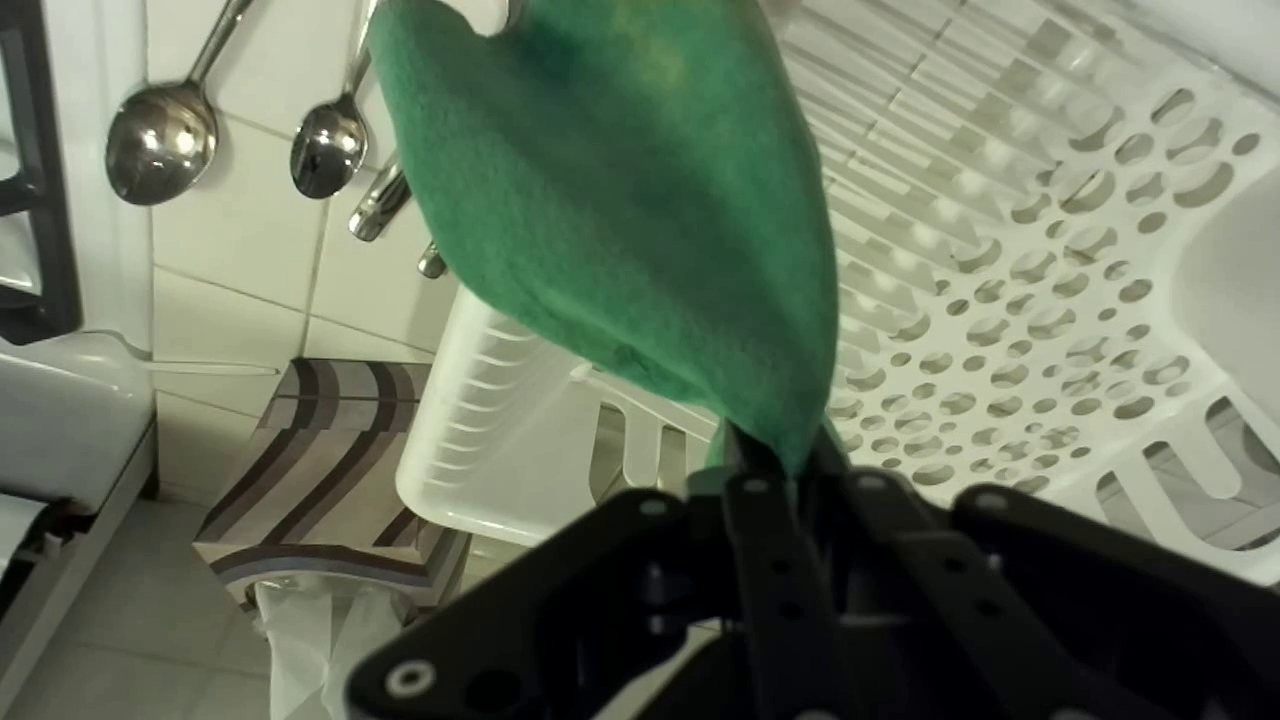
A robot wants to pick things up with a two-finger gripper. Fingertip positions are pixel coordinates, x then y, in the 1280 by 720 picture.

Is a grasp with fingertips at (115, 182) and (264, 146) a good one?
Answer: Yes

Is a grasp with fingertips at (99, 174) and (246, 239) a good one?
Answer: No

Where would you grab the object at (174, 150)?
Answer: [[101, 110], [241, 163]]

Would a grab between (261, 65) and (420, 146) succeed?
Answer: No

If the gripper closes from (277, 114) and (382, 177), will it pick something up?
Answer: Yes

